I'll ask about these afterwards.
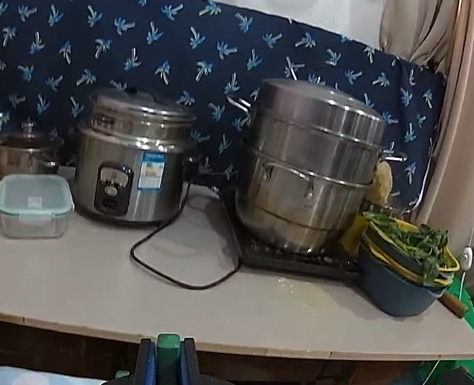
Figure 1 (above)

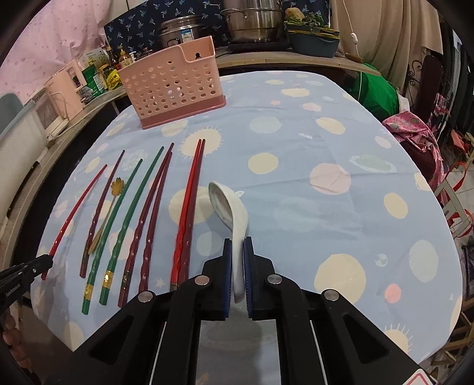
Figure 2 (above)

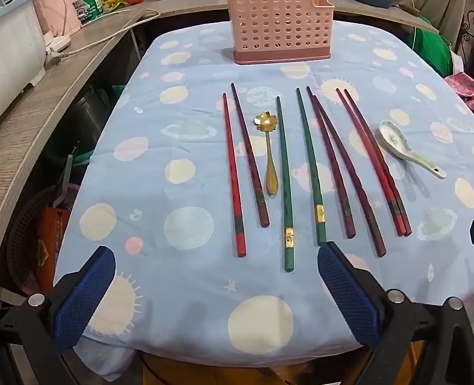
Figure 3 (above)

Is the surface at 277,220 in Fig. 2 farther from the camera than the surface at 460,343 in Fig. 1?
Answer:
no
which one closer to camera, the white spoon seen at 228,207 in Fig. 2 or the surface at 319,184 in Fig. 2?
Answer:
the white spoon seen at 228,207 in Fig. 2
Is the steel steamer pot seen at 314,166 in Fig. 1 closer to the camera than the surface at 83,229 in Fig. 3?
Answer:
no
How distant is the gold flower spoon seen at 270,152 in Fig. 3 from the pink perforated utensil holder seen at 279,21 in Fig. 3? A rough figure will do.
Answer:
approximately 24 cm
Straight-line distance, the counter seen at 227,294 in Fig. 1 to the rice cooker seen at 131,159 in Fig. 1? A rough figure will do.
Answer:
approximately 31 cm
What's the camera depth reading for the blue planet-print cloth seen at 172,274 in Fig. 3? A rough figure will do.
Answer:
approximately 21 cm
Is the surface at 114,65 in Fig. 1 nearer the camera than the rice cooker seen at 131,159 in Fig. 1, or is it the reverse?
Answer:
the rice cooker seen at 131,159 in Fig. 1
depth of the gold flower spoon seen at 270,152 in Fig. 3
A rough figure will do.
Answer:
approximately 28 cm
